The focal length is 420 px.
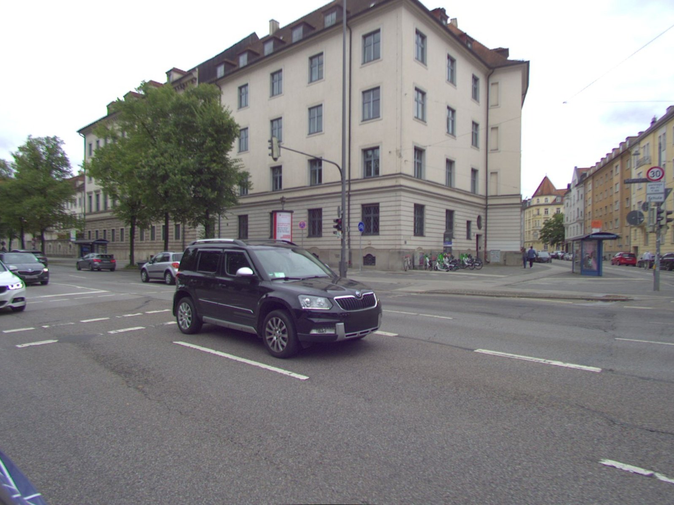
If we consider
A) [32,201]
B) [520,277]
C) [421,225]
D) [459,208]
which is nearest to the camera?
[520,277]

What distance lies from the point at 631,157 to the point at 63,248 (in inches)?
3739

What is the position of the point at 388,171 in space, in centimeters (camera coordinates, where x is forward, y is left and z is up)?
(2937, -358, 552)

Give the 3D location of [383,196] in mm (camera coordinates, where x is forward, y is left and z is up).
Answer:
(29648, -3255, 3865)

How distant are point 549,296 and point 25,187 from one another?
57.4 m

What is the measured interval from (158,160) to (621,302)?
23219 mm

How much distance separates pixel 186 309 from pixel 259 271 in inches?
58.1

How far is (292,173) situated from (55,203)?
33.7 meters

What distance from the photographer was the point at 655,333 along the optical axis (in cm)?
780

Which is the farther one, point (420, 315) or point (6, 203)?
point (6, 203)

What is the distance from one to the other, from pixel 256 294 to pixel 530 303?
30.5ft

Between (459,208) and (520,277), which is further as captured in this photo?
(459,208)

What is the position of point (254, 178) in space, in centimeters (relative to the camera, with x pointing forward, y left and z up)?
(3898, 766, 670)

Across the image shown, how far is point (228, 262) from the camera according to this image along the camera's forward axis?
270 inches

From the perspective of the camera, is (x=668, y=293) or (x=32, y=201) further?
(x=32, y=201)

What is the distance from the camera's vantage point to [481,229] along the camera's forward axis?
130ft

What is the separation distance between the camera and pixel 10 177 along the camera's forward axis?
56086 millimetres

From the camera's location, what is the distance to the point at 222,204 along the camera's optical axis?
28.1 metres

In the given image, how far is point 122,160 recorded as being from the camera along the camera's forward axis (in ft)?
93.0

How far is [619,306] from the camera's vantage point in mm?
11647

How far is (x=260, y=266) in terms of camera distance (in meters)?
8.30

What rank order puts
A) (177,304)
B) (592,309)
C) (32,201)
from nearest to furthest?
(177,304) → (592,309) → (32,201)

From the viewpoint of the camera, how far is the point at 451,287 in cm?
1770
